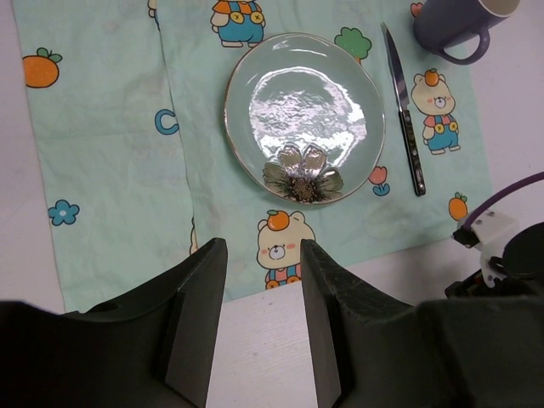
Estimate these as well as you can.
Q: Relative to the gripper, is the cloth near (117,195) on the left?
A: Yes.
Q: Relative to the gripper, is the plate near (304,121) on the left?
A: No.
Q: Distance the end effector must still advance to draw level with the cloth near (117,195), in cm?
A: 13.5 cm.
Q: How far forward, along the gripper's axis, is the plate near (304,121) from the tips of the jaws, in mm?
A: 246 mm.
